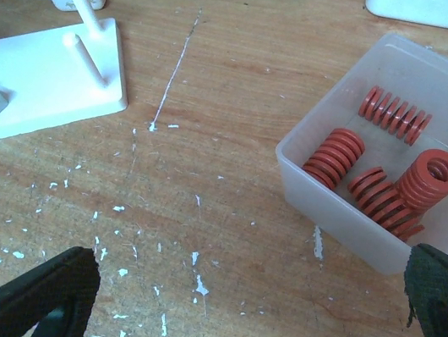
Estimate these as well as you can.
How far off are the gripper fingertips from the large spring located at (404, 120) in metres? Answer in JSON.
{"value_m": 0.215}
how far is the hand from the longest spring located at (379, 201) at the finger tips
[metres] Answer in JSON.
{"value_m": 0.154}
